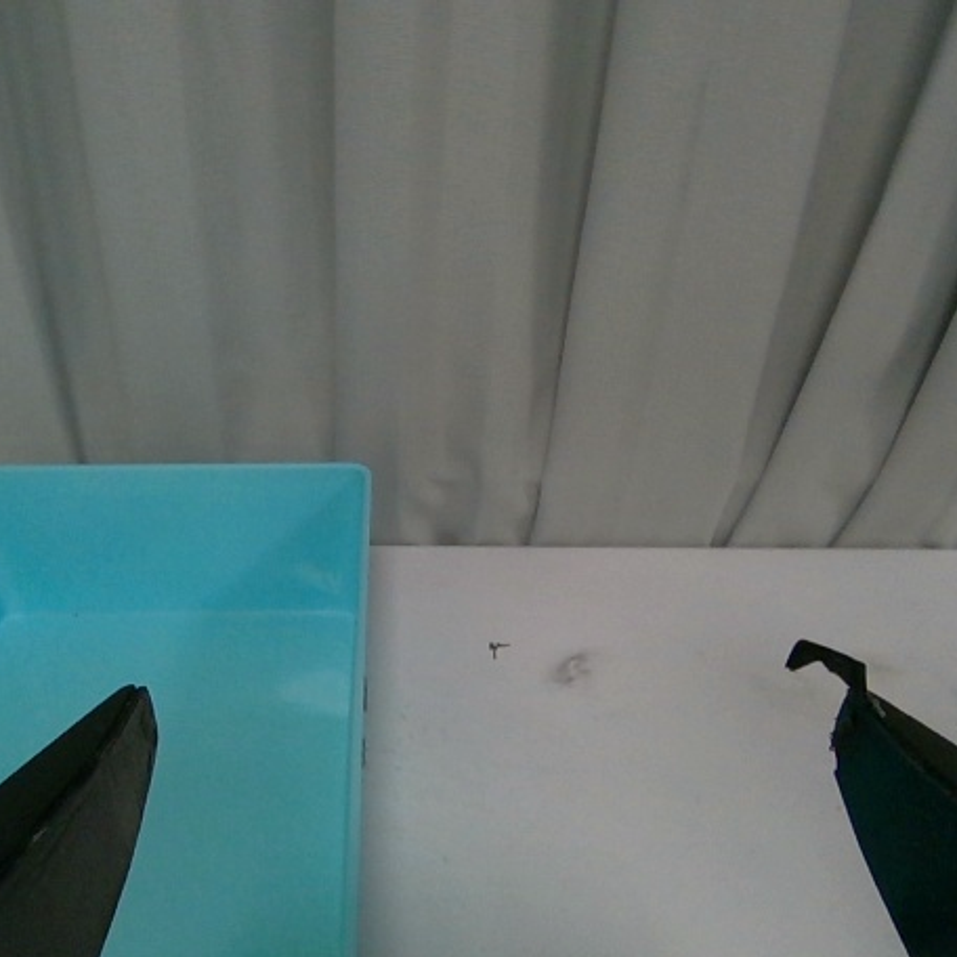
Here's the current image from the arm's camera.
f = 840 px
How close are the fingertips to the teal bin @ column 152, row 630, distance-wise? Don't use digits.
seventeen inches
